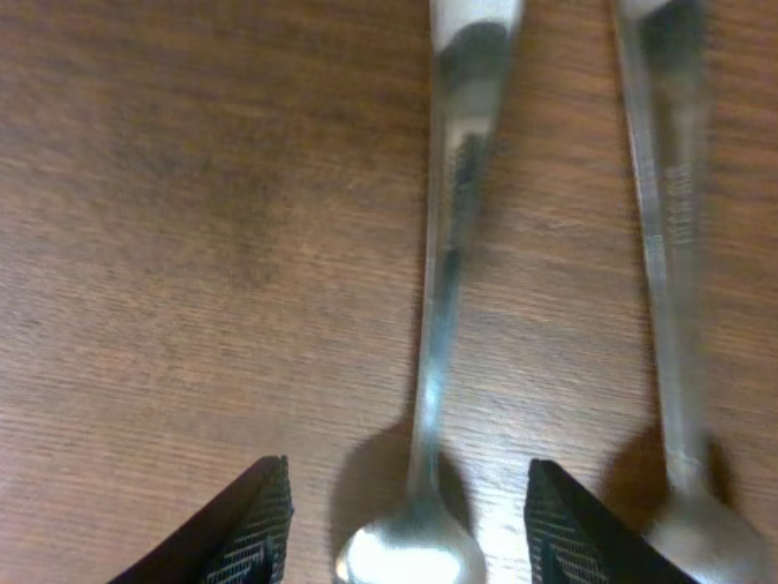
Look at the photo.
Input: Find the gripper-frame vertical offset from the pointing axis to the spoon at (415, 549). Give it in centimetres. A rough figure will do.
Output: 4 centimetres down
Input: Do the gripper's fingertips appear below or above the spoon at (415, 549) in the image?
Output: above
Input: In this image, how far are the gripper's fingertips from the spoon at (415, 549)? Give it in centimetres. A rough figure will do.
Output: 5 centimetres
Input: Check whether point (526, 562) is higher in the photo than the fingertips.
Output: no
